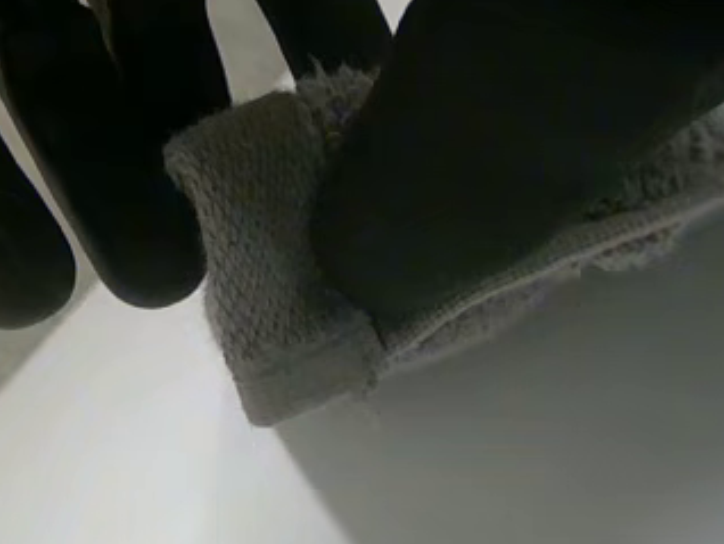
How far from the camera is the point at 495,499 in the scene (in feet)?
0.924

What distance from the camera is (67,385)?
62.3 cm

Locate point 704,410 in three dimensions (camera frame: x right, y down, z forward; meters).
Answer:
(0.094, 0.039, 0.258)

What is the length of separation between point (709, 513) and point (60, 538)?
13.69 inches

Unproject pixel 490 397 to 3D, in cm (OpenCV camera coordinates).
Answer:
(4.4, 4.3, 31.4)

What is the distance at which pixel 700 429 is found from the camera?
0.255 m

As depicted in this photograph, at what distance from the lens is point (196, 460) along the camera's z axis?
1.381 feet

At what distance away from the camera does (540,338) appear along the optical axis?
1.046ft

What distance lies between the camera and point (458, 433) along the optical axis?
1.022 feet

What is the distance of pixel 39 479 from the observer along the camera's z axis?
0.536 meters

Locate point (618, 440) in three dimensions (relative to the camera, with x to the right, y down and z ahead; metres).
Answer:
(0.074, 0.049, 0.269)

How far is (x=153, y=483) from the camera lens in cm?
43.3

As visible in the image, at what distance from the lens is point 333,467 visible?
0.345 meters
